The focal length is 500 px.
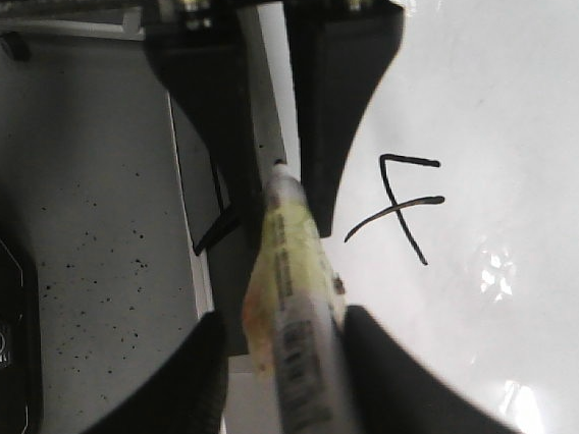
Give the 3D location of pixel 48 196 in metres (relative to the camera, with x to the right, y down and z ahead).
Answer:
(-0.507, -0.044, 1.056)

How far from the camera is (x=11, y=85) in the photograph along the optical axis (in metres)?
1.093

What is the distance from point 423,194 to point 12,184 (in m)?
0.995

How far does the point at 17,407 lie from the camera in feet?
2.772

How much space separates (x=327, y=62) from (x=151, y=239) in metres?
1.042

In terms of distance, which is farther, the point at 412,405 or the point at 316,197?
the point at 316,197

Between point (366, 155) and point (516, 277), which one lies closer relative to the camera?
point (516, 277)

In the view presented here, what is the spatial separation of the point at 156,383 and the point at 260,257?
0.054 metres

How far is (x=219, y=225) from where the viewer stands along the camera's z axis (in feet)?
1.897

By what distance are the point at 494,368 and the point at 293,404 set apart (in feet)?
0.654

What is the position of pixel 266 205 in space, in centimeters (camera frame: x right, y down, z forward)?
(-0.7, -0.4, 15.0)

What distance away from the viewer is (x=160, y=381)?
0.083 metres

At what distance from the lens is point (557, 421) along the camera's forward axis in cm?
23.9

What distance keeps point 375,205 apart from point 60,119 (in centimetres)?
101.2

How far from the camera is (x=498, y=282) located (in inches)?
10.15

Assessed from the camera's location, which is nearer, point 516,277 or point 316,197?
point 316,197

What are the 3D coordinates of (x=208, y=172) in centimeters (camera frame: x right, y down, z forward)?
(-9.4, -5.1, 57.4)

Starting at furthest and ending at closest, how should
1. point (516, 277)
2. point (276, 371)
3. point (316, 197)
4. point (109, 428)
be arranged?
point (516, 277) > point (316, 197) > point (276, 371) > point (109, 428)

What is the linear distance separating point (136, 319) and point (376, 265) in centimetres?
86.7

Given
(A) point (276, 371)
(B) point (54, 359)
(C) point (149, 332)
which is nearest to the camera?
(A) point (276, 371)

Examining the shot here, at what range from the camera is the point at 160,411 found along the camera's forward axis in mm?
74

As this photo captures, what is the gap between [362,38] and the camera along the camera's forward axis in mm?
117

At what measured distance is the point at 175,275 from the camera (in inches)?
43.58
